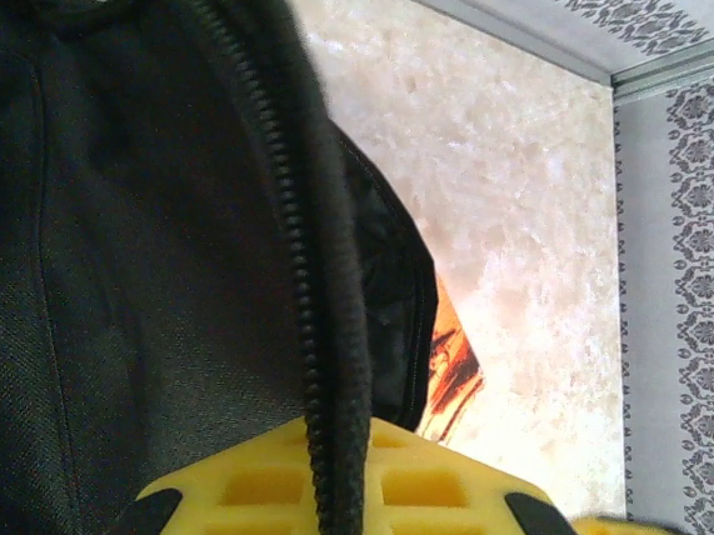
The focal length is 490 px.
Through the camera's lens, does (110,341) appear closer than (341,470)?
No

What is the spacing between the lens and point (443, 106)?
0.479 metres

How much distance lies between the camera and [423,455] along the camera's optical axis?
75 mm

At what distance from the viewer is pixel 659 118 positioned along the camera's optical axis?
699 millimetres

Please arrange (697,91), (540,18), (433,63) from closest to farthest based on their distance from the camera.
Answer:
(433,63) < (540,18) < (697,91)

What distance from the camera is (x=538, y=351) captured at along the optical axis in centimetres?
55.1

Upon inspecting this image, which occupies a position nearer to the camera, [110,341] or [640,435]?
[110,341]

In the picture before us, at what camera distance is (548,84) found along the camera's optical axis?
0.587 meters

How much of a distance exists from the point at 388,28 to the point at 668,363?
0.579 meters

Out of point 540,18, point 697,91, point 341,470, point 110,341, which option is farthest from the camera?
point 697,91

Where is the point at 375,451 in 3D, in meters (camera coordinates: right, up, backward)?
(0.003, -0.028, -0.075)

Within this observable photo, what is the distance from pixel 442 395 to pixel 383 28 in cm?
33.6

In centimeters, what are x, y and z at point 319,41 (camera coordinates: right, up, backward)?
(-3.1, 18.5, -39.7)

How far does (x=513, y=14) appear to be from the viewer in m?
0.556

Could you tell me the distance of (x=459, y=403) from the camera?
1.548 feet

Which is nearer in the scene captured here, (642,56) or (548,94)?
(548,94)

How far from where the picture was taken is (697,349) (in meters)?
0.656

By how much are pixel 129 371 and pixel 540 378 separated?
45.0 centimetres

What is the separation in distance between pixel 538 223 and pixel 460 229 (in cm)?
12.9

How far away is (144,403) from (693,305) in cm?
69.2

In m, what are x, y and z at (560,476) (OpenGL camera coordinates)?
(0.231, -0.238, -0.566)

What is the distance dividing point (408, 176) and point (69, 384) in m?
0.319

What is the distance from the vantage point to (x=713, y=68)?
64.2 centimetres
